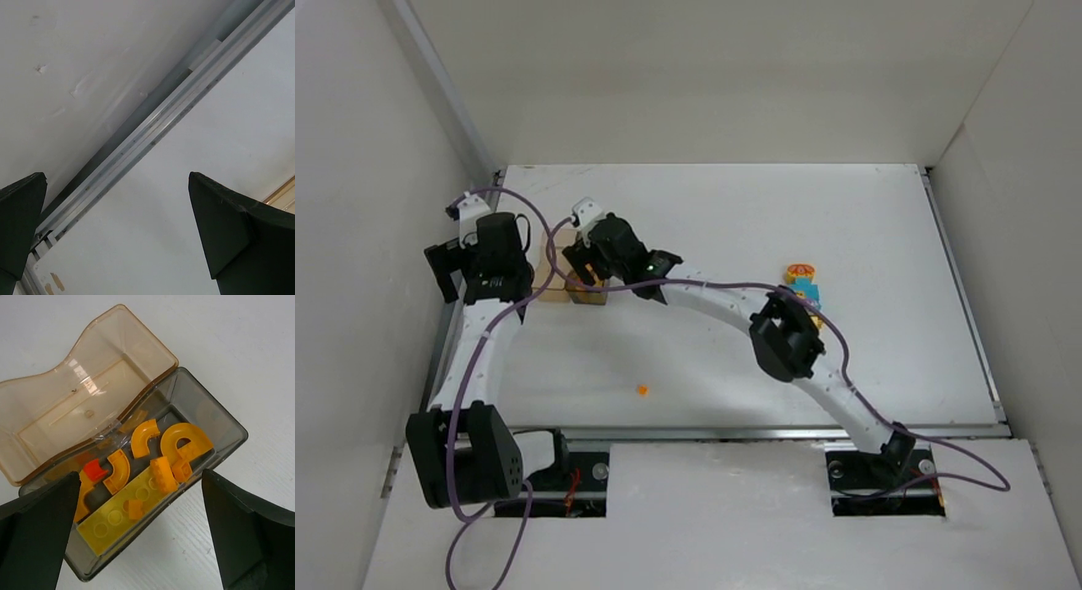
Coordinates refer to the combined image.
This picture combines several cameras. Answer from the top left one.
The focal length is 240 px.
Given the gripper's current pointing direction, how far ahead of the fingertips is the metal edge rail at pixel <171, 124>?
177 mm.
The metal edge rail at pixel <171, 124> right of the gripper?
Yes
